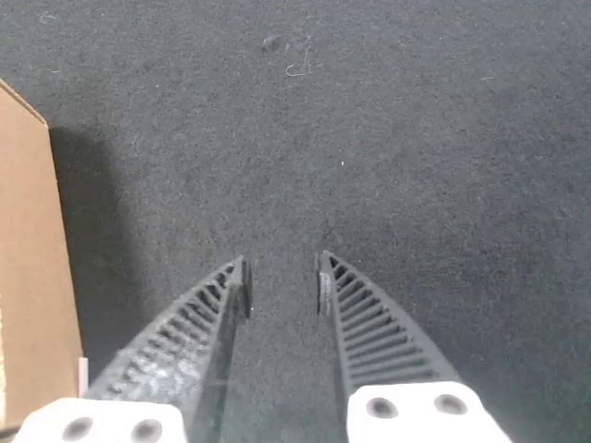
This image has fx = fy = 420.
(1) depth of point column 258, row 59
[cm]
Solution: 23.8 cm
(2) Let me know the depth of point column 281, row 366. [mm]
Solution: 191 mm
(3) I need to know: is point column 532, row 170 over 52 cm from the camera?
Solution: No
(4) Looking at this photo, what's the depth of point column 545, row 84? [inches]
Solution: 8.7 in
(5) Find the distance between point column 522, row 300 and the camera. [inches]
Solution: 7.5 in
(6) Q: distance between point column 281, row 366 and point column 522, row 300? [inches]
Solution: 4.5 in
